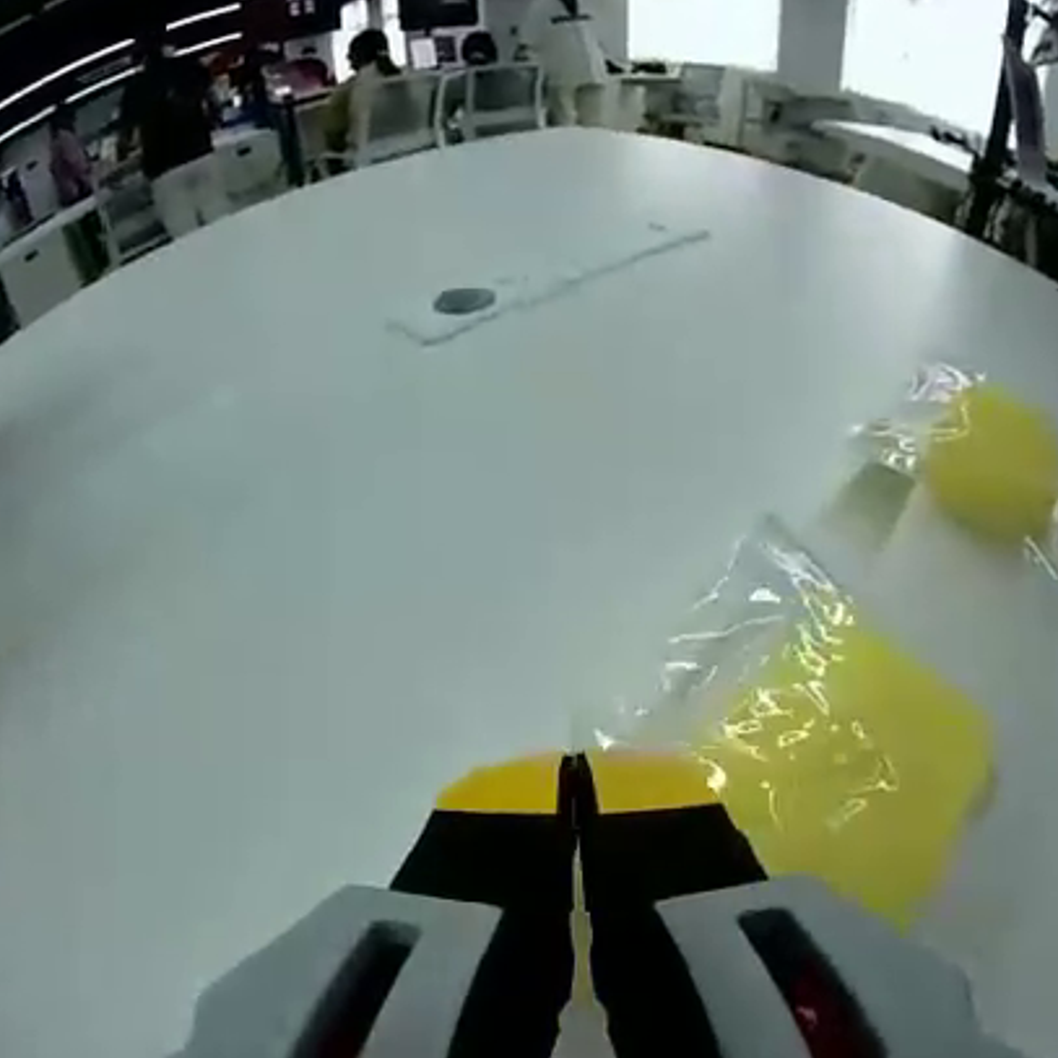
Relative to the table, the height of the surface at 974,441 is 3.7 cm.
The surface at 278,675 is 0.0 cm above the table.
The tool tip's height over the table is 3.4 cm.
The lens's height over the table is 15.9 cm.
